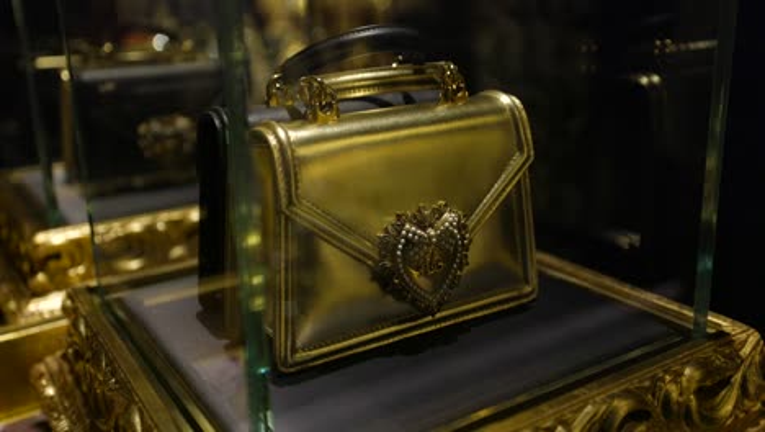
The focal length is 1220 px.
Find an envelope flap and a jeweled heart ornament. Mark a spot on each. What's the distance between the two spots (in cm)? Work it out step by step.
Envelope flap: at (398, 164), depth ≈ 81.4 cm
Jeweled heart ornament: at (424, 256), depth ≈ 82.5 cm
Gap across the image ≈ 6.4 cm
Depth gap = 82.5 - 81.4 = 1.1 cm
Distance = √(gap across the image² + depth gap²) = √(6.4² + 1.1²) = 6.5 cm
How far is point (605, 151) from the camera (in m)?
0.953
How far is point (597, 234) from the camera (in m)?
0.972
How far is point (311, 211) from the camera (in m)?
0.781
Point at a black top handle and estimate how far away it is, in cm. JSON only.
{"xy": [355, 48], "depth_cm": 82.1}
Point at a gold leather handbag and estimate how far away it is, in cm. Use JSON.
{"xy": [391, 210], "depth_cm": 81.4}
